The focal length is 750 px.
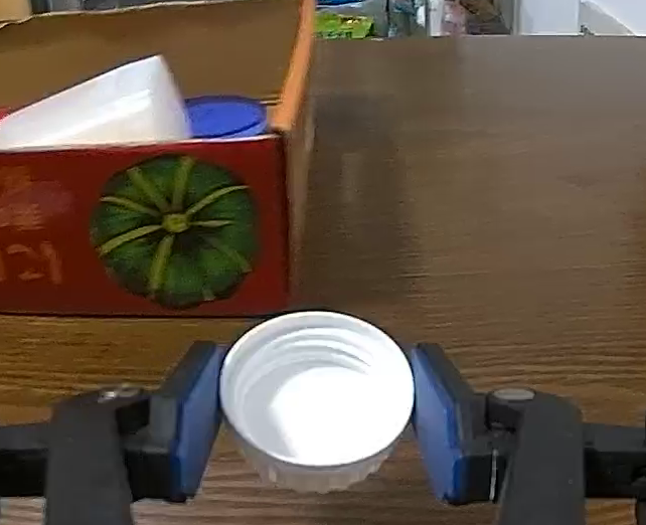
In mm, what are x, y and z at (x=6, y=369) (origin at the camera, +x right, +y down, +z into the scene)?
(-111, 40, 247)

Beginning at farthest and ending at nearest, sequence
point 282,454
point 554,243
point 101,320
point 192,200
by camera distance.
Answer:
1. point 554,243
2. point 101,320
3. point 192,200
4. point 282,454

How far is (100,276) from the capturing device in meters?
0.261

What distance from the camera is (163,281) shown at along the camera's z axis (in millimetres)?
261

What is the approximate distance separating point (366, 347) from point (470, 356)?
0.115m

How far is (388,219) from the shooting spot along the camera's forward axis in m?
0.330

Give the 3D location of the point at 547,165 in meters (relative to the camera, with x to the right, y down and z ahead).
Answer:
(0.116, -0.049, 0.374)

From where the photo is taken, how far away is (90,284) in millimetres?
264

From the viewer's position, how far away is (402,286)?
0.286 m

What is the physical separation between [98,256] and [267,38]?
227 mm

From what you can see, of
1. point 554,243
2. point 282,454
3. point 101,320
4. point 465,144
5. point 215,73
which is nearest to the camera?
point 282,454

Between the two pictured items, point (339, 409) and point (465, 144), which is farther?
point (465, 144)

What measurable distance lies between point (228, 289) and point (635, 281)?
0.157 m

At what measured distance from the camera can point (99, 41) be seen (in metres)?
0.438

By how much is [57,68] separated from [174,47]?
0.262ft

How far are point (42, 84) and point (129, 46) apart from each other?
6.7 centimetres

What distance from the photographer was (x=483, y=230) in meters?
0.320

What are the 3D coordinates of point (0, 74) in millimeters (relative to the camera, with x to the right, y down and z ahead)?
(-213, -120, 450)

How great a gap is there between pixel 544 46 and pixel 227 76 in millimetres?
268

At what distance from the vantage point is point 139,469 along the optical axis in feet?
0.314

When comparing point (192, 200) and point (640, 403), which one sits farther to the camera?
point (192, 200)

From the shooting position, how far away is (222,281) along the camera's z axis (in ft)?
0.856

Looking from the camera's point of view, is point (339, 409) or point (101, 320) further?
point (101, 320)
